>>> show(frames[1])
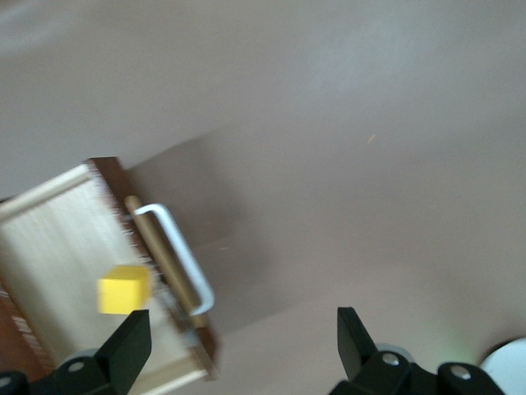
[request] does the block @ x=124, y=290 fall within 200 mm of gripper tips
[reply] no
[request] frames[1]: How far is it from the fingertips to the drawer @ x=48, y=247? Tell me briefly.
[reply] That's about 420 mm.
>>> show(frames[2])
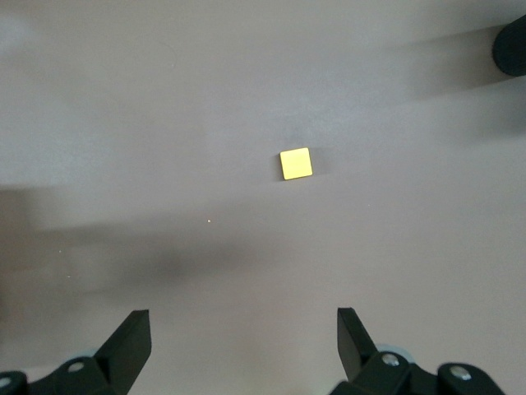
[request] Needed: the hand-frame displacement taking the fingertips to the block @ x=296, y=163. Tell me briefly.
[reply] You'd move 71 mm right, 75 mm up and 417 mm forward.
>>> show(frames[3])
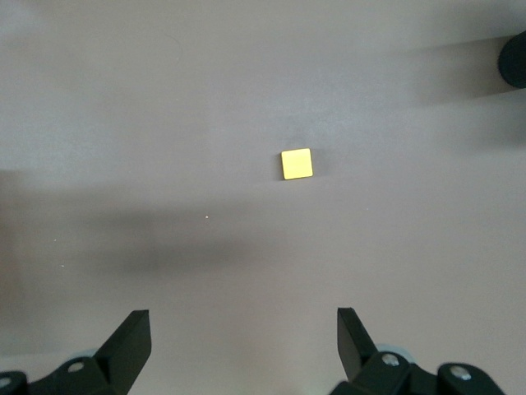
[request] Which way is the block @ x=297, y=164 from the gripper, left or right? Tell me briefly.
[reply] Looks like right.
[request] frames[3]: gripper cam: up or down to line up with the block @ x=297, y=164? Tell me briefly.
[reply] Camera frame says up.
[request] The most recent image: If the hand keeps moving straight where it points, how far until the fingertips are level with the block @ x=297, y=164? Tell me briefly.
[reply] 416 mm.
